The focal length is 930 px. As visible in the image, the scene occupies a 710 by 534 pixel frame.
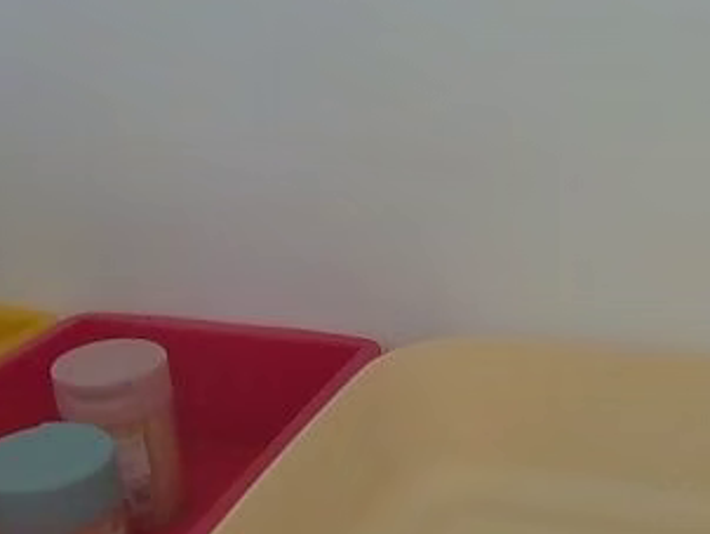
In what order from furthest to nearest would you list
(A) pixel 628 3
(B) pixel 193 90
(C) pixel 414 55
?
(B) pixel 193 90, (C) pixel 414 55, (A) pixel 628 3

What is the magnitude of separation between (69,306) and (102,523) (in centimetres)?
23.5

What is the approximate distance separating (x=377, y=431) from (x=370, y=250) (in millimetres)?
97

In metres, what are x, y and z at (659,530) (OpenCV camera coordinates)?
(0.143, 0.123, 0.411)

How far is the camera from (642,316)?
42.8 cm

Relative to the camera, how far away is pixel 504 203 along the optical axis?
0.439m

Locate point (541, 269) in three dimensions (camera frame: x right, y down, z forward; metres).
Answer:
(0.090, 0.001, 0.442)

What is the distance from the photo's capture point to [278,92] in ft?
1.528

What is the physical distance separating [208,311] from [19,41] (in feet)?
0.539

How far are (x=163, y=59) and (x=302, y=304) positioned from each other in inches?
5.40

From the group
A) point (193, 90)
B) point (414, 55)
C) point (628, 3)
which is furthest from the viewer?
point (193, 90)

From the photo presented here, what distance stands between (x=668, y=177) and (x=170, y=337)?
26.8 centimetres

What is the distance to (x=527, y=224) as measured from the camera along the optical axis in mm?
438

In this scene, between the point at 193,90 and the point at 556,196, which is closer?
the point at 556,196

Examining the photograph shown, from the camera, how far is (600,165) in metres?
0.416

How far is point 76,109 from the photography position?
1.675 feet

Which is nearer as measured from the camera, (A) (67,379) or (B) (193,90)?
(A) (67,379)

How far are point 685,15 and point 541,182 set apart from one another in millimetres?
94

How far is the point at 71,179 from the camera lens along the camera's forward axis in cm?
52.6

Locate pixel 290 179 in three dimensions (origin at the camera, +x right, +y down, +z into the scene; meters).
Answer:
(-0.031, -0.042, 0.478)

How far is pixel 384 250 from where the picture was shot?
470 mm

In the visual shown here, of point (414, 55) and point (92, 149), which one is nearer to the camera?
point (414, 55)

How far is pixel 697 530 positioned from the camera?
40.9cm
